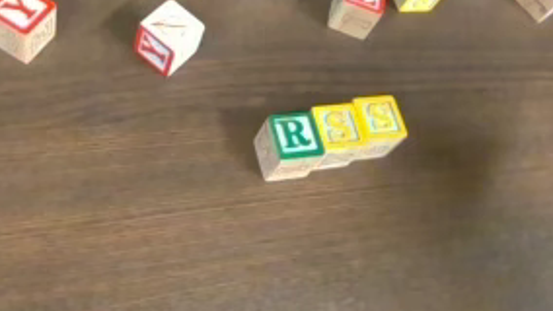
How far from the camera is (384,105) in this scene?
0.41 metres

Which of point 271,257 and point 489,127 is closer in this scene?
point 271,257

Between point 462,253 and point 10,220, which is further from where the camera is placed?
point 462,253

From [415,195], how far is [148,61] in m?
0.20

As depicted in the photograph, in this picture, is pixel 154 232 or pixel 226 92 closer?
pixel 154 232

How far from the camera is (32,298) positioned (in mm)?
323

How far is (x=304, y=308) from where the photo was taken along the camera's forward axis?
0.37 m

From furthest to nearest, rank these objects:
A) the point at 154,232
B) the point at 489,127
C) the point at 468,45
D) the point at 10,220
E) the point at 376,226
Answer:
the point at 468,45 → the point at 489,127 → the point at 376,226 → the point at 154,232 → the point at 10,220

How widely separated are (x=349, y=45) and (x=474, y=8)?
133mm

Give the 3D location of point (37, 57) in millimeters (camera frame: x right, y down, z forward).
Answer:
(-149, -62, 384)

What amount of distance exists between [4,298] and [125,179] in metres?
0.09

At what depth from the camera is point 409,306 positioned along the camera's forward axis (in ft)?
1.28

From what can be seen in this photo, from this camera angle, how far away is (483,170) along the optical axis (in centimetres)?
45.6

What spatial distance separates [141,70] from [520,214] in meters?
0.28

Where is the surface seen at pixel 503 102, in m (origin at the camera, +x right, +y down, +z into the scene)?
(0.172, -0.041, 0.492)

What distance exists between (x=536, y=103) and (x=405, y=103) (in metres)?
0.12

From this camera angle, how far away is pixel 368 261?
396mm

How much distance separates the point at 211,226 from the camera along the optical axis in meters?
0.37

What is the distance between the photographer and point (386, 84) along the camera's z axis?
0.46 meters

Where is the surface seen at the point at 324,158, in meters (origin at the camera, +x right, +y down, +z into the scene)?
(0.029, 0.001, 0.395)

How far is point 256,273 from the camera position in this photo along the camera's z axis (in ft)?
1.21

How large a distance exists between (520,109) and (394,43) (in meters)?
0.11

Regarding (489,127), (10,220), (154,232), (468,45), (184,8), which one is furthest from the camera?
(468,45)
